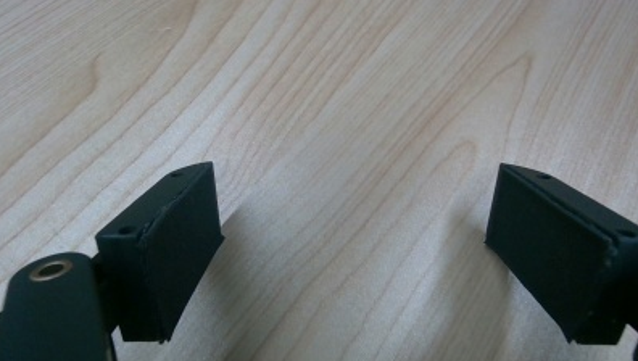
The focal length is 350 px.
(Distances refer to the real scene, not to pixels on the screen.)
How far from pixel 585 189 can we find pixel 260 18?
0.443ft

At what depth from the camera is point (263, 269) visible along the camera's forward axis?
0.100 meters

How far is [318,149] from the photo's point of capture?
117 mm

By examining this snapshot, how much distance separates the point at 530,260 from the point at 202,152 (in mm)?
100

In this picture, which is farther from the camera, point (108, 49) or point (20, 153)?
point (108, 49)

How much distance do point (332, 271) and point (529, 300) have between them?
0.182 ft

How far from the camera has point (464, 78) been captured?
0.130 meters

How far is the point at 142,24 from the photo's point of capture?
145 mm

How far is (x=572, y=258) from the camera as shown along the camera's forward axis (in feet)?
0.223

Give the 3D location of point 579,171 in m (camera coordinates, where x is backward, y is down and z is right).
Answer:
(-0.112, -0.003, 0.086)

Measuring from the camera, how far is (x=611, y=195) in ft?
0.356

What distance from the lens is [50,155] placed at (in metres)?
0.118

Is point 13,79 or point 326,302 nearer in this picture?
point 326,302

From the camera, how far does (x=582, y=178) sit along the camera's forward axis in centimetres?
11.2

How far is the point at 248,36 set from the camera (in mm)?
141

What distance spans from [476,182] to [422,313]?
4.5 centimetres

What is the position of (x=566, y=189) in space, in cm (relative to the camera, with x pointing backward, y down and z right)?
(-7.7, 0.2, 5.5)

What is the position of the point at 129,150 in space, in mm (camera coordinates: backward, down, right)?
(-118, -10, -64)

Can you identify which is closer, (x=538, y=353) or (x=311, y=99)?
(x=538, y=353)

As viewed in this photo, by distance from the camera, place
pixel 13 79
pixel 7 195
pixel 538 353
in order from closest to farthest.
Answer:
pixel 538 353 → pixel 7 195 → pixel 13 79

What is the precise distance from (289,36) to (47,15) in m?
0.103

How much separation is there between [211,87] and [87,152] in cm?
4.7

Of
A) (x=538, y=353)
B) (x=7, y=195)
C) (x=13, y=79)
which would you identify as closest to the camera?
(x=538, y=353)
